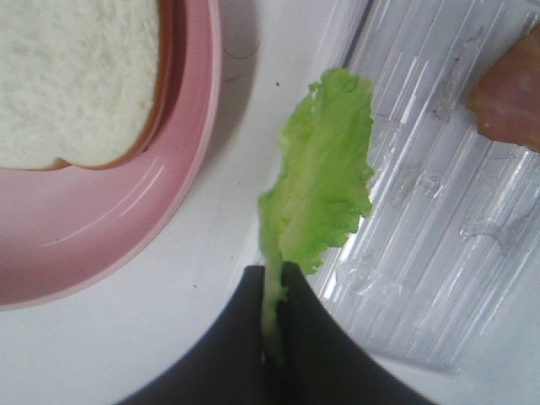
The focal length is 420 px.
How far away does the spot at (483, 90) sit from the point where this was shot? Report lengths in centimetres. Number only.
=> 17.1
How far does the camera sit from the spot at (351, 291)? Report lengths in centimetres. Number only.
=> 20.6
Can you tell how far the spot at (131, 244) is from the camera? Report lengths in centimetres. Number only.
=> 16.5
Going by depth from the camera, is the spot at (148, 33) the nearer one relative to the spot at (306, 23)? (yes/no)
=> yes
